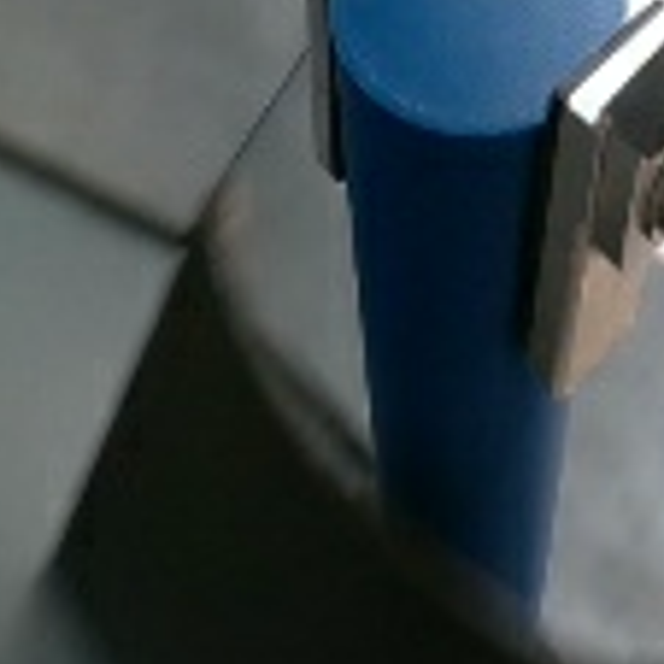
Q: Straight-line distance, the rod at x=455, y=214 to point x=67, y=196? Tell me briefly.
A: They're about 38.0 centimetres apart.
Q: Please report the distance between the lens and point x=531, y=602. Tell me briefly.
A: Around 19.4 centimetres.
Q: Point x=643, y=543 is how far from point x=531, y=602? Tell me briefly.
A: That's roughly 21.6 centimetres.
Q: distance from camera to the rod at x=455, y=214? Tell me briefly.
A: About 12.2 centimetres.
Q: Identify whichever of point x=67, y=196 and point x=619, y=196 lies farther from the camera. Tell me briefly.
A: It would be point x=67, y=196.
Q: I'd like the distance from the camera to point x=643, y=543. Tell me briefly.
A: Roughly 38.7 centimetres.
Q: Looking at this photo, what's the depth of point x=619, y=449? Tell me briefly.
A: I'd estimate 41.8 centimetres.
